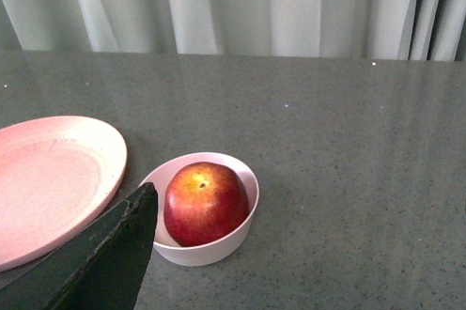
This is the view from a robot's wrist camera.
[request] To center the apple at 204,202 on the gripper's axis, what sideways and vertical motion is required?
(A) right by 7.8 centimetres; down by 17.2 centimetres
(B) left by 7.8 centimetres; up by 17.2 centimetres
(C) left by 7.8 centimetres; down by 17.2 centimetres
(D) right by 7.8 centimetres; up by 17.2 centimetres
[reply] (C) left by 7.8 centimetres; down by 17.2 centimetres
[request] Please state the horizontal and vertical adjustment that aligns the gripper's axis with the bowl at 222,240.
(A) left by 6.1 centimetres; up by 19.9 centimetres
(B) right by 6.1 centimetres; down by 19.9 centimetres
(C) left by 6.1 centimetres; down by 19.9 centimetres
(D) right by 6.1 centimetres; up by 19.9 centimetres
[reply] (C) left by 6.1 centimetres; down by 19.9 centimetres
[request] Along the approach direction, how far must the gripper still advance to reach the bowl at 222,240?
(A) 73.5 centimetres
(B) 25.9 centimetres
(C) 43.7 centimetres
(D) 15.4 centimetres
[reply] (D) 15.4 centimetres
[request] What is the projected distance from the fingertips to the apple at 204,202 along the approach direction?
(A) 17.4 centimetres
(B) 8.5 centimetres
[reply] (A) 17.4 centimetres
